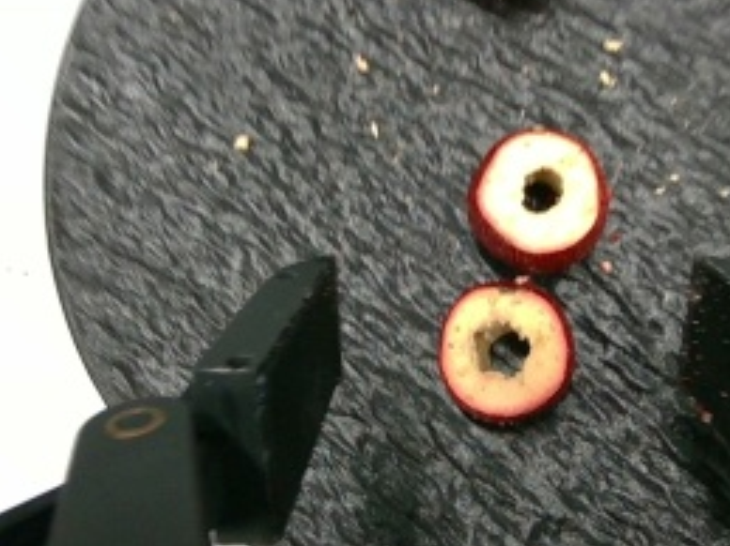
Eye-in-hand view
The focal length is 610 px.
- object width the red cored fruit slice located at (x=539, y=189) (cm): 3
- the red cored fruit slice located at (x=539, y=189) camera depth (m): 0.14
